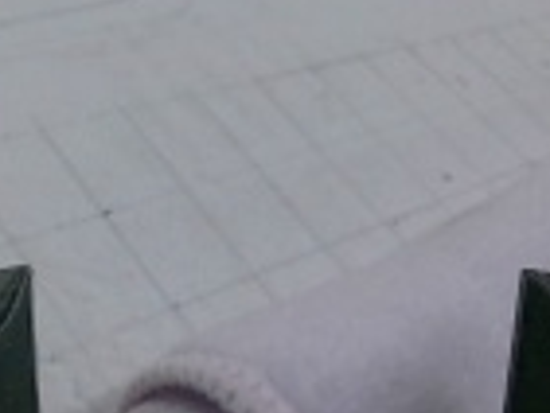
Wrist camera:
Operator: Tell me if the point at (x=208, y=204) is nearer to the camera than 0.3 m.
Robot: Yep.
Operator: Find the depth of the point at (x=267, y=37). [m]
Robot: The depth is 0.223 m.
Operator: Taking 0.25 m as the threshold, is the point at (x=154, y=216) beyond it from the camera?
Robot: Nope.
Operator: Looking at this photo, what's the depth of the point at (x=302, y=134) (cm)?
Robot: It's 20.0 cm away.
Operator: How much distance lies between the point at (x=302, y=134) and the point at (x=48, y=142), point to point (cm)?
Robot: They're about 6.1 cm apart.
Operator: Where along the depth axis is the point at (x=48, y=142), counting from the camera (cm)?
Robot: The depth is 16.6 cm.
